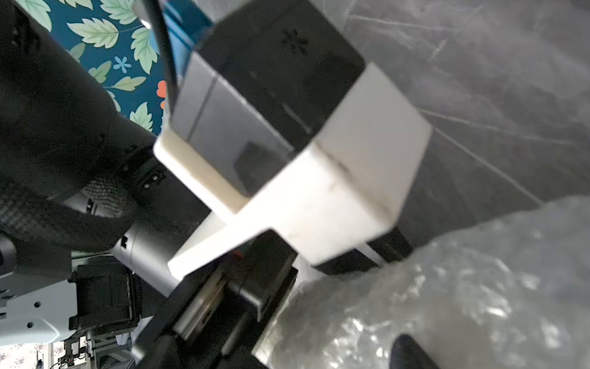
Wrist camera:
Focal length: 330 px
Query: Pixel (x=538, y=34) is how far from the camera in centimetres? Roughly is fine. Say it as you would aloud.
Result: Twelve centimetres
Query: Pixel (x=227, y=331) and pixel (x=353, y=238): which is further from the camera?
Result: Pixel (x=227, y=331)
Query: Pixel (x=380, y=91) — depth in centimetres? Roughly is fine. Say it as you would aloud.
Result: Seven centimetres
